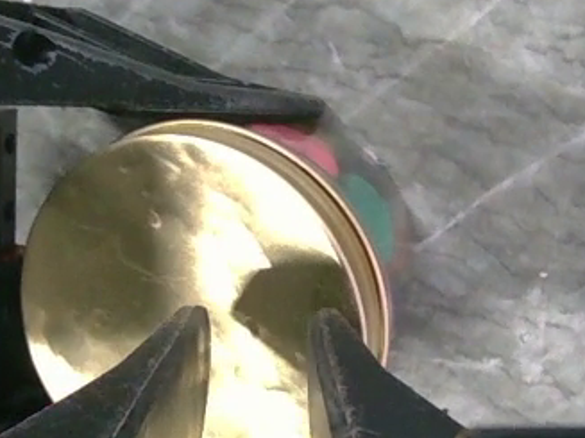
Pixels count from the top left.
Prompt: Out of pixel (81, 279) and pixel (516, 360), which one is the farther away?
Response: Pixel (516, 360).

Prompt: How far back from pixel (387, 319) is pixel (401, 185) along the optical axis? Answer in cm.
Response: 4.5 cm.

Prompt: In this picture, how far from the camera is pixel (535, 331)? Answer in cm.
Response: 20.9 cm.

Prompt: I need to know if pixel (444, 376) is closer than 10 cm to the camera. Yes or no?
Response: No.

Prompt: How far away does pixel (135, 176) sit from the point where this was shot? Answer in cm.
Response: 16.0 cm.

Prompt: need distance pixel (535, 331) to pixel (516, 360)
Answer in cm.
Response: 1.0 cm.

